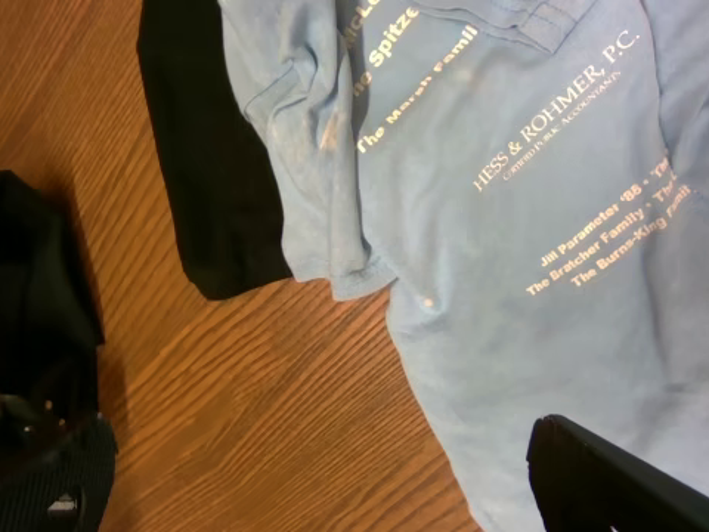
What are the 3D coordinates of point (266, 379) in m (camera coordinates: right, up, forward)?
(-0.060, -0.077, 0.324)

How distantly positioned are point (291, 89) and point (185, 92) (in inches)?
3.29

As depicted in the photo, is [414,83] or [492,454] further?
[492,454]

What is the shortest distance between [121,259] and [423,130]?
0.798 feet

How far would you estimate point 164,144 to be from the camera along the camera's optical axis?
0.302 meters

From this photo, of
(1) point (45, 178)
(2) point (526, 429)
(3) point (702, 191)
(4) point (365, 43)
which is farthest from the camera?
(1) point (45, 178)

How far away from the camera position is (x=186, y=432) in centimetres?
35.7

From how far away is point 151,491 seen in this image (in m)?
0.381

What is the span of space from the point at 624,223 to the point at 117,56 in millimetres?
326

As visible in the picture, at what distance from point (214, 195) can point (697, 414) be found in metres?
0.285

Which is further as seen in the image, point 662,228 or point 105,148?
point 105,148

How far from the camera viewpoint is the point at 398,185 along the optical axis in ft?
0.809

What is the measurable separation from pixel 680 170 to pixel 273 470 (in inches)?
11.73

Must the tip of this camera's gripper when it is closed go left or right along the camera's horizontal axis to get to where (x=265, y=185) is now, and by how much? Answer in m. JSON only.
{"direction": "left", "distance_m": 0.048}

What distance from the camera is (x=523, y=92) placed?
0.741ft

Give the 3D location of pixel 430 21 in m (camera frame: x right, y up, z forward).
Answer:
(0.038, 0.122, 0.241)

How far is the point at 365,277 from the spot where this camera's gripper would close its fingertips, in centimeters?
16.7

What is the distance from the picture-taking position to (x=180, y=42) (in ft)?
0.940

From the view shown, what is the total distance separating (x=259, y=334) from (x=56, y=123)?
0.738 feet

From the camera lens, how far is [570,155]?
229 millimetres

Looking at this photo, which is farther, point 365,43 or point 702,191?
point 365,43

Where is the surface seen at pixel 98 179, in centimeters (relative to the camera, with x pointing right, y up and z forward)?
(-19.1, 6.4, 34.2)

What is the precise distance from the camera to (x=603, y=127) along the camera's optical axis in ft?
0.731

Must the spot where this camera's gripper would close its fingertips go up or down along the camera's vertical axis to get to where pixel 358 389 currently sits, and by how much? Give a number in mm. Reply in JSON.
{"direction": "down", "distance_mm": 43}

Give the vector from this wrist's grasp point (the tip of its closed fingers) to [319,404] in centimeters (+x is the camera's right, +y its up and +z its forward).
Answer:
(-1.6, -5.6, 21.9)

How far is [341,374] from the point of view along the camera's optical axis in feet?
1.000

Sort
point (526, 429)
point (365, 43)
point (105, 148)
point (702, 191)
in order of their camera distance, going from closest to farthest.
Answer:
point (702, 191) < point (365, 43) < point (526, 429) < point (105, 148)
